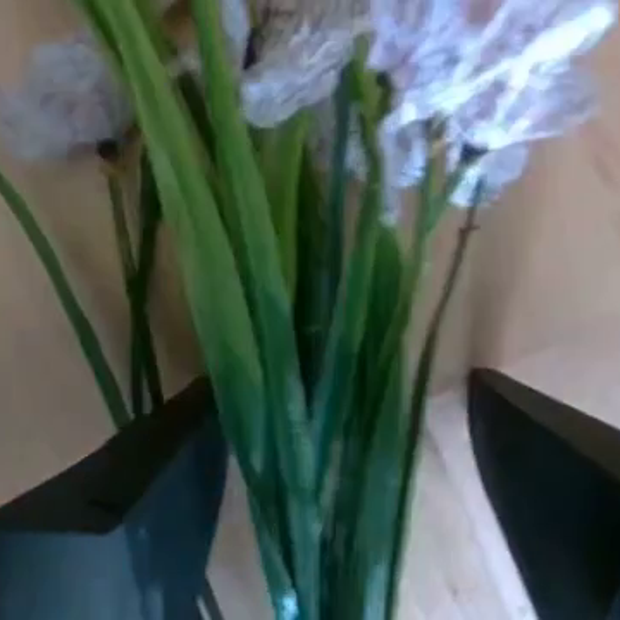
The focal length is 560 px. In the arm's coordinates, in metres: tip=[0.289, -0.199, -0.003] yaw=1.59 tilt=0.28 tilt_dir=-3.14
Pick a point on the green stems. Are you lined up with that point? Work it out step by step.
Green stems: pixel (305, 396)
Spot straight below the gripper: (340, 402)
Error right in the image ≈ -0.008 m
Error up in the image ≈ 0.005 m
Image right, in the arm's axes = (cos(yaw), sin(yaw)) = (cos(1.59), sin(1.59)) = (-0.019, 1.000)
Image up, in the arm's axes = (-sin(yaw), cos(yaw)) = (-1.000, -0.019)
Move = error right * image right + error up * image up = -0.008 * (-0.019, 1.000) + 0.005 * (-1.000, -0.019) = (-0.005, -0.008) m
Goal = tip + move = (0.289, -0.199) + (-0.005, -0.008) = (0.284, -0.207) m
Length of the move = sqrt((-0.005)^2 + (-0.008)^2) = 0.009 m
Lined up (within 0.02 m)? 0.009 < 0.02, so yes
